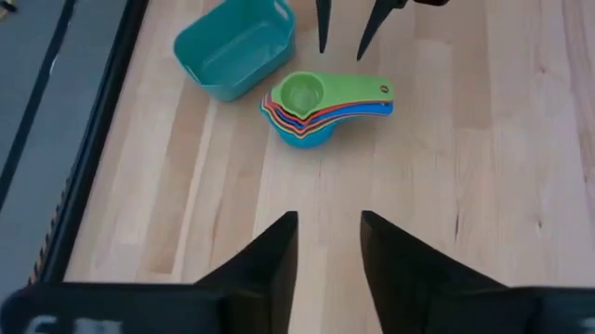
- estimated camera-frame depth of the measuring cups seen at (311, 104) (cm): 34.7
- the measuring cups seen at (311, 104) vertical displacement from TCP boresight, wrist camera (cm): up: 0.8
